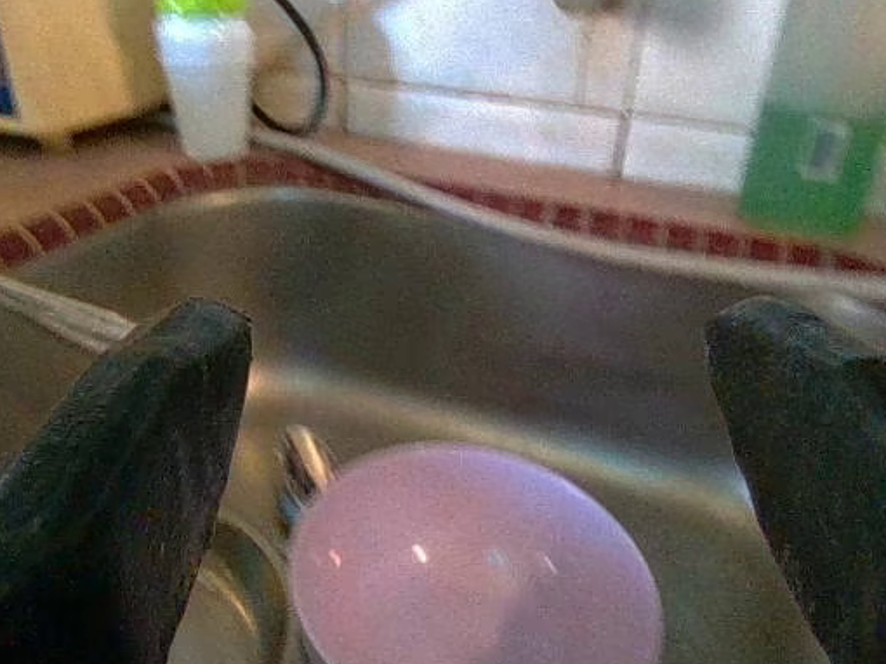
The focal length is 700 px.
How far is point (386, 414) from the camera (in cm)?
42.1
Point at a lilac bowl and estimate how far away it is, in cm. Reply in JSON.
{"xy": [469, 572], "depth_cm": 30.8}
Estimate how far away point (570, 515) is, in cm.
31.2
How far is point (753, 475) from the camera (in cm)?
8.9
